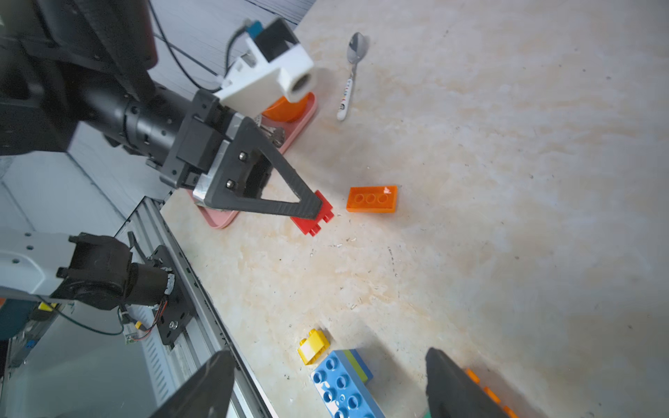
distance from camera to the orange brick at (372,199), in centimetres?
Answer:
About 30.3 cm.
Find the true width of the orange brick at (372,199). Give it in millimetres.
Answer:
About 33 mm.
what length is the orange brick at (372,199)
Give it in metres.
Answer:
About 0.065 m.
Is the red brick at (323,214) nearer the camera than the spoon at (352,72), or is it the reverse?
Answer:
The red brick.
